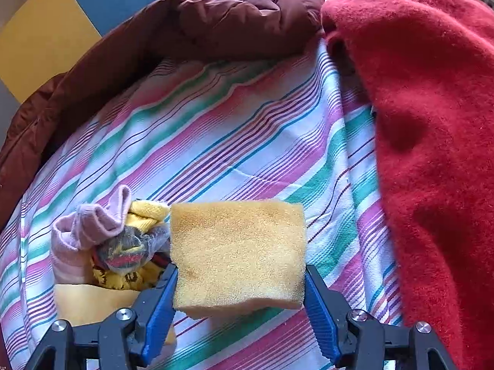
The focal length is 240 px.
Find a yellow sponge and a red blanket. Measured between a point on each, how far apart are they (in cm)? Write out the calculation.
Yellow sponge: at (238, 256), depth ≈ 10.7 cm
Red blanket: at (404, 51), depth ≈ 10.1 cm
Gap in the image plane ≈ 16.7 cm
Depth gap = 10.7 - 10.1 = 0.6 cm
Straight-line distance = √(gap in the image plane² + depth gap²) = √(16.7² + 0.6²) = 16.7 cm
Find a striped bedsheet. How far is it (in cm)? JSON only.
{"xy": [287, 130], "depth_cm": 17.7}
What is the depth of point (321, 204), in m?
0.148
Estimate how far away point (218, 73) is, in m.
0.228
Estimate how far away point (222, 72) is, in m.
0.227
